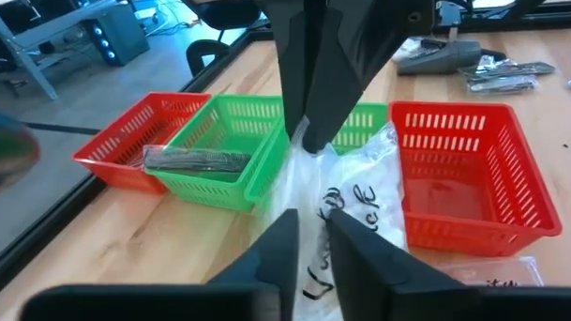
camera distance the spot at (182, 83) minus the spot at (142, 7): -1483 millimeters.
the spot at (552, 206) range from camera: 199 millimeters.
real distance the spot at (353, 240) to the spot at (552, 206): 203 millimeters.
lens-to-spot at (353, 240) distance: 78 millimeters.
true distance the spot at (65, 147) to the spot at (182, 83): 1057 millimeters.
